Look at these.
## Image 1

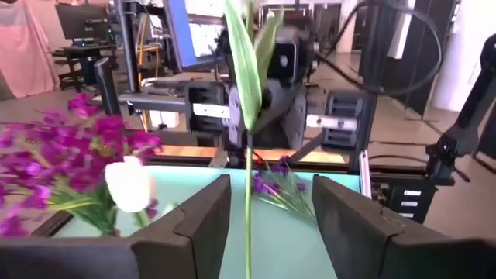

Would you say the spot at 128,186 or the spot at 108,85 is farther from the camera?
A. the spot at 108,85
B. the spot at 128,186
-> A. the spot at 108,85
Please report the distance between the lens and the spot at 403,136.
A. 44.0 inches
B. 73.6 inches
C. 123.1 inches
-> C. 123.1 inches
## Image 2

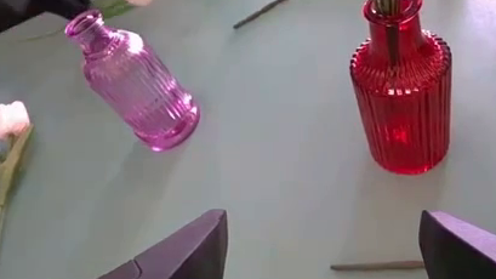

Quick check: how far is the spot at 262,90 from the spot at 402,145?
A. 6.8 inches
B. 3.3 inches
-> A. 6.8 inches
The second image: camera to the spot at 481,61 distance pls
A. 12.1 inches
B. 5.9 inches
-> A. 12.1 inches
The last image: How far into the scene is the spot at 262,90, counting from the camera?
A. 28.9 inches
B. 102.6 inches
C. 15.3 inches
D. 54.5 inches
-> C. 15.3 inches
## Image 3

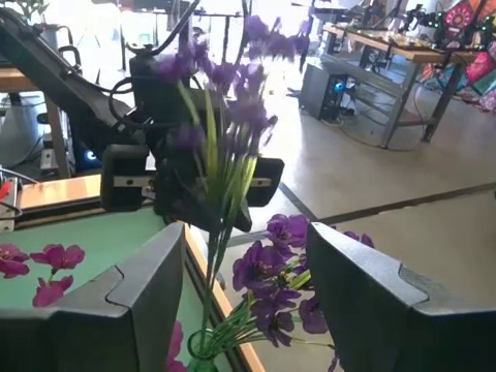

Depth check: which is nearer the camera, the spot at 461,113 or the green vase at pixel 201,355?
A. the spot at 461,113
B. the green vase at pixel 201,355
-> B. the green vase at pixel 201,355
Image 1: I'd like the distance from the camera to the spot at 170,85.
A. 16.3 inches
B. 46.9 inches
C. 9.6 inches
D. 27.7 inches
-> B. 46.9 inches
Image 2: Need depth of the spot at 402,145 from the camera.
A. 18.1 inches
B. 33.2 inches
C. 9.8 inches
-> C. 9.8 inches
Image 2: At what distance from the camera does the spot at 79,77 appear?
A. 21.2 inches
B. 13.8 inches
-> A. 21.2 inches
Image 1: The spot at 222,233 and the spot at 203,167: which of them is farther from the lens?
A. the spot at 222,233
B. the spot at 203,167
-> B. the spot at 203,167
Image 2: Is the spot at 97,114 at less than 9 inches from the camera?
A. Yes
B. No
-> B. No
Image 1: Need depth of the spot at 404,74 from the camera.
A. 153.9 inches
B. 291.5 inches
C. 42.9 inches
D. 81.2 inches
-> A. 153.9 inches
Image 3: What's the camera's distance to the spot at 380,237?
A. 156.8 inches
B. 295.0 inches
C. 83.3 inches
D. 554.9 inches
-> C. 83.3 inches
